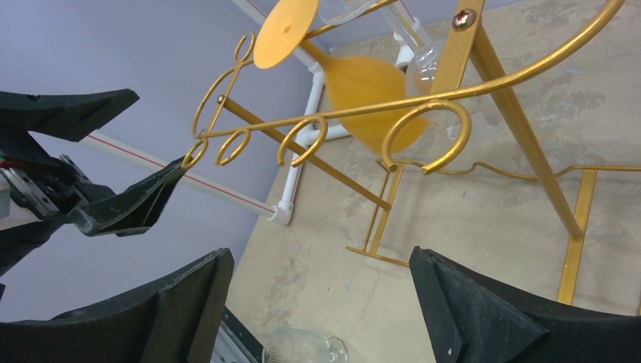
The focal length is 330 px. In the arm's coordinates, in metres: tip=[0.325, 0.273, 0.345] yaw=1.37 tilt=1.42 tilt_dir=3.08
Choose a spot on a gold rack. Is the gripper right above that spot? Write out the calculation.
Gold rack: at (468, 45)
Where the gripper would land: (531, 326)
Error right in the image ≈ 0.083 m (as if seen from straight overhead; perspective puts the point's pixel left of the landing spot)
Error up in the image ≈ 0.060 m
Image right, in the arm's axes = (cos(yaw), sin(yaw)) = (cos(1.37), sin(1.37)) = (0.199, 0.980)
Image up, in the arm's axes = (-sin(yaw), cos(yaw)) = (-0.980, 0.199)
Move = error right · image right + error up · image up = 0.083 · (0.199, 0.980) + 0.060 · (-0.980, 0.199) = (-0.042, 0.093) m
Goal = tip + move = (0.325, 0.273) + (-0.042, 0.093) = (0.283, 0.366) m
Distance to move = √((-0.042)² + 0.093²) = 0.102 m
Lined up (within 0.02 m)? 0.102 ≥ 0.02, so no
